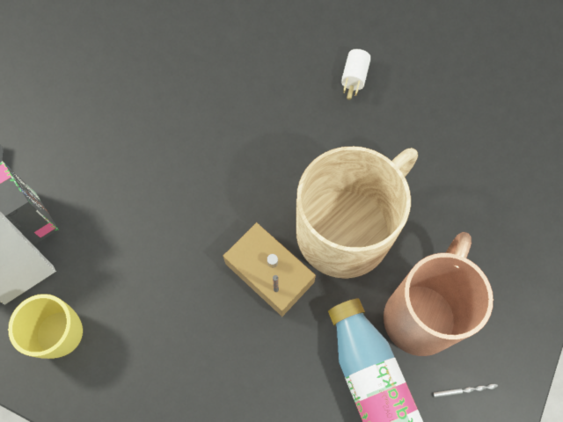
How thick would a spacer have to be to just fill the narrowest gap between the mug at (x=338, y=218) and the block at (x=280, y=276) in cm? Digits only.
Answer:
1.0
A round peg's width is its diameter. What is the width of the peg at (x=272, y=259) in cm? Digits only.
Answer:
0.9
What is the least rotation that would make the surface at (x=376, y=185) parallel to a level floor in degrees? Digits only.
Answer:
89
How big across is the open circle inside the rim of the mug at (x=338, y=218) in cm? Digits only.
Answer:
8.8
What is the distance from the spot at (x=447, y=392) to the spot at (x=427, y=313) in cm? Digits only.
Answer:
7.1
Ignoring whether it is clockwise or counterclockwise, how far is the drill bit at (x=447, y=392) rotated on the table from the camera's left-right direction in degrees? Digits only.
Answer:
8
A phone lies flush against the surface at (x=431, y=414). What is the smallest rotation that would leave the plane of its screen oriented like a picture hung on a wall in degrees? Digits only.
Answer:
90
